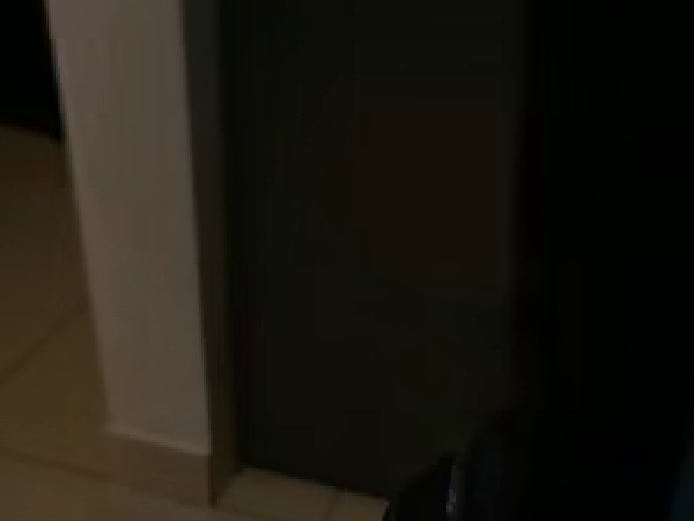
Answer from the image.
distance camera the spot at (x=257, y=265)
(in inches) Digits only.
36.9
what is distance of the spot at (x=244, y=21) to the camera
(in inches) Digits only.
33.1
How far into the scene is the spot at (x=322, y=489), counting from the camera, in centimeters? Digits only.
105.9
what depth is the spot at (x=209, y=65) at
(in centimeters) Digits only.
85.5
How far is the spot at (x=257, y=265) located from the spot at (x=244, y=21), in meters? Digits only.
0.228
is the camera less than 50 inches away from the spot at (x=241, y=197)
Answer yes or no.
Yes
